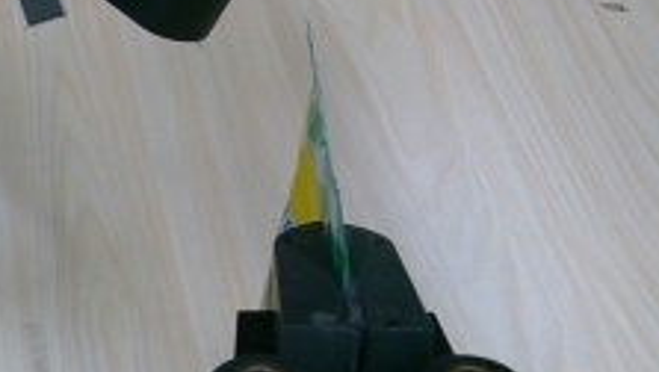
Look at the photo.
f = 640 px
<question>Could you estimate how far the counter at pixel (607, 149) is from the camera? No need to be exact.</question>
<answer>Roughly 0.34 m</answer>
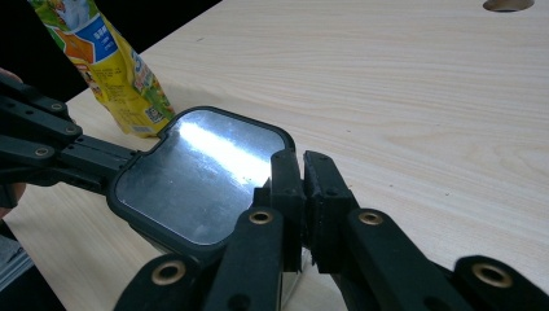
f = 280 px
<question>Could you estimate how far the point at (382, 259) is from the camera? No need to be exact.</question>
<answer>Roughly 0.06 m</answer>
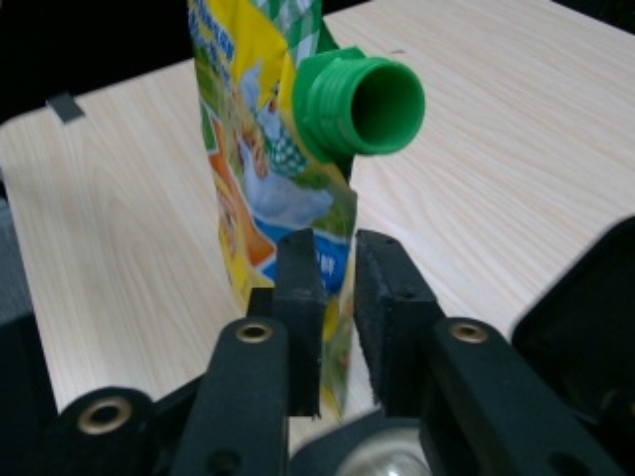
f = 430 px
<question>Could you estimate how far the point at (264, 320) is from the camera? No need to be exact.</question>
<answer>Roughly 0.07 m</answer>
